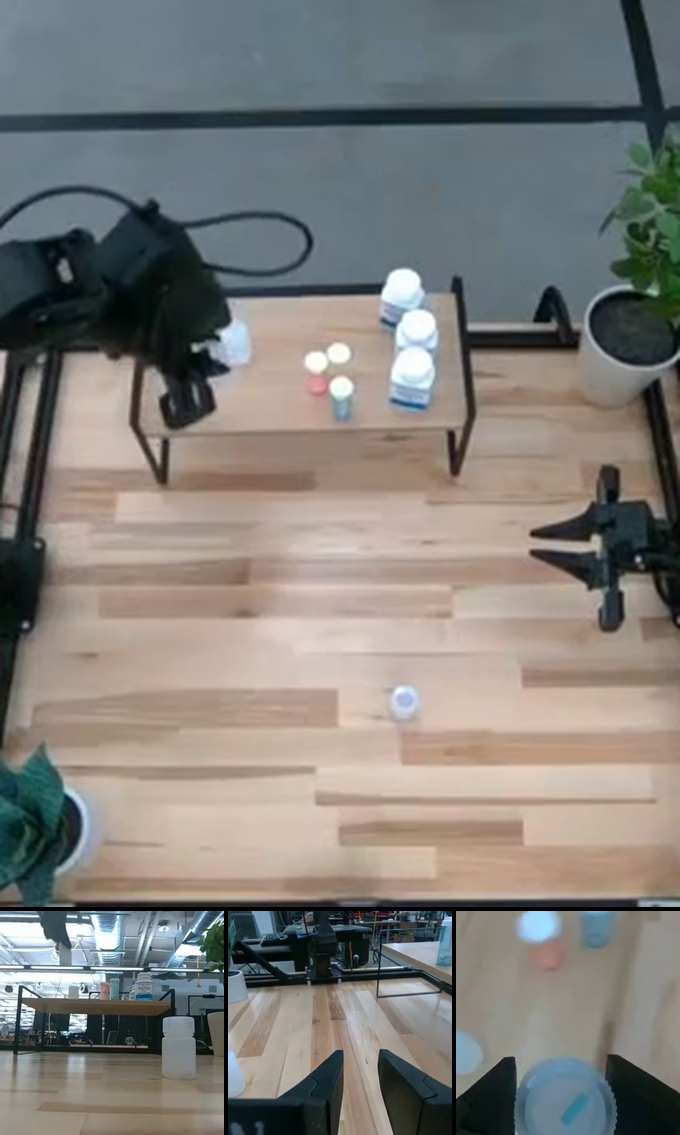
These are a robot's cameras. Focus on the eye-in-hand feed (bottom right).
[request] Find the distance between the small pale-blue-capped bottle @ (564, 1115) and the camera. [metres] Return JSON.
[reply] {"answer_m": 0.090}
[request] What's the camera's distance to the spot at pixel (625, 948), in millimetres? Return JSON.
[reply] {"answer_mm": 428}
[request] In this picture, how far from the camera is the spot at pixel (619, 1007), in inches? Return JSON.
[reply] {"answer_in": 16.2}
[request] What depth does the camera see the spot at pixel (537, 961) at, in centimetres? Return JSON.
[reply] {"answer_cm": 26.2}
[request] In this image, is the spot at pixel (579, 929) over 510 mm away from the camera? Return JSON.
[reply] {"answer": false}
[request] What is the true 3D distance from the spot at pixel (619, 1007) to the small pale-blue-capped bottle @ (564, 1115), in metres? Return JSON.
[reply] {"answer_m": 0.331}
